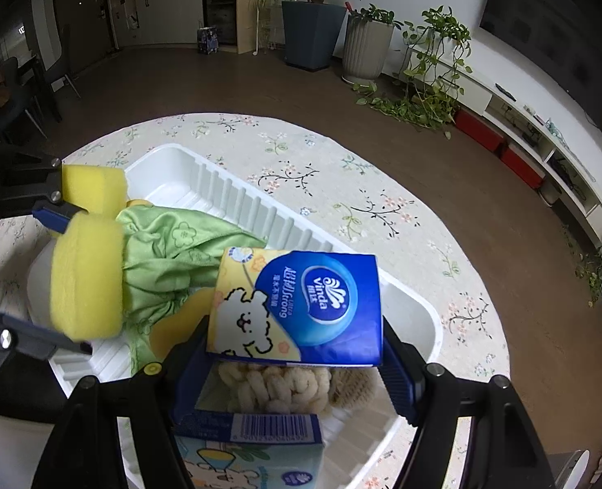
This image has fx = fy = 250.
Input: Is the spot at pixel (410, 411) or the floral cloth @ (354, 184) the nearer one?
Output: the spot at pixel (410, 411)
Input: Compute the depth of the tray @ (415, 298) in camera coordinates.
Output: 138mm
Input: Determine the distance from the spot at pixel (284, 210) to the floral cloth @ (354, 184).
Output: 91mm
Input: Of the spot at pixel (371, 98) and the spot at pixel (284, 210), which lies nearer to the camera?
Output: the spot at pixel (284, 210)
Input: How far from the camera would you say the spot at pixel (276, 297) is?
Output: 102mm
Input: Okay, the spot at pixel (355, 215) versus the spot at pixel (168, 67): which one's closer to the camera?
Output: the spot at pixel (355, 215)
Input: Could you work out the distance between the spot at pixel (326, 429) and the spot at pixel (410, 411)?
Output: 83mm
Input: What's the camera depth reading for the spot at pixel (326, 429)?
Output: 119mm
